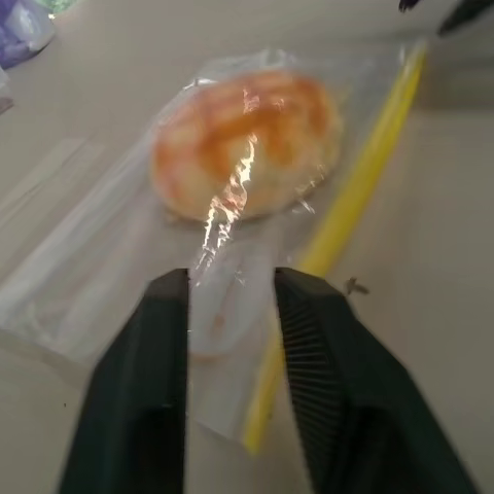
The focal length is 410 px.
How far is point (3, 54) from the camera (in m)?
0.467
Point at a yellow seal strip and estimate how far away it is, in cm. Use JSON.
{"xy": [331, 237], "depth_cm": 14.0}
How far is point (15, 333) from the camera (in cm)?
16.8
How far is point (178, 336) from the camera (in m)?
0.071
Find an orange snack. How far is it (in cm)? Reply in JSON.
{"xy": [249, 143], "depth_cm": 16.6}
